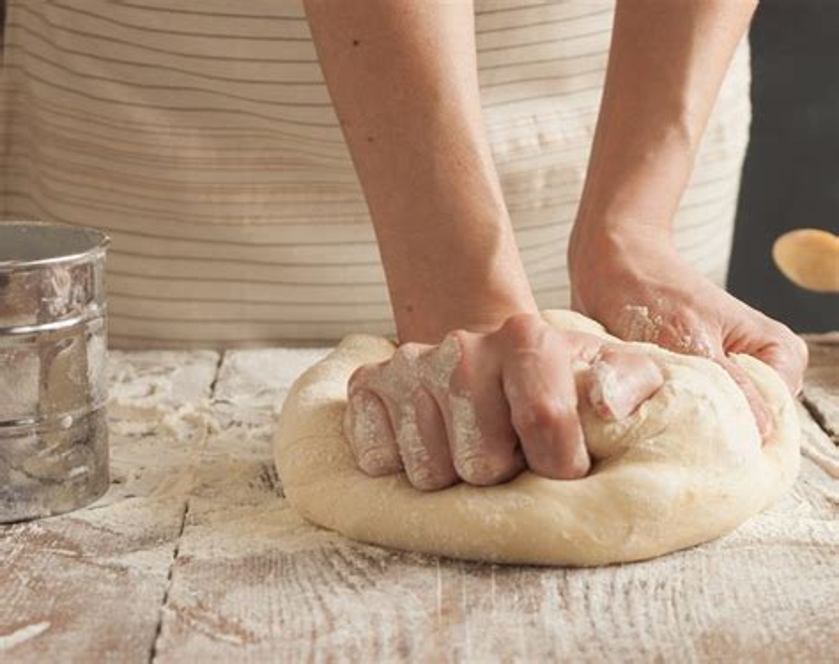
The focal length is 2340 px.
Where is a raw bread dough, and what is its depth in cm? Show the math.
Location: (544, 517)
Edges: (282, 478), (795, 464)
Apparent size = √((795 - 282)² + (478 - 464)²) = 513 px
Real size ≈ 24.0 cm
Distance from the camera = focal length × real size / apparent size = 2340 × 24.0 / 513 = 109.5 cm
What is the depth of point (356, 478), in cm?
112.5
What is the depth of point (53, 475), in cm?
114.8
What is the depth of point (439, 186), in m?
1.169
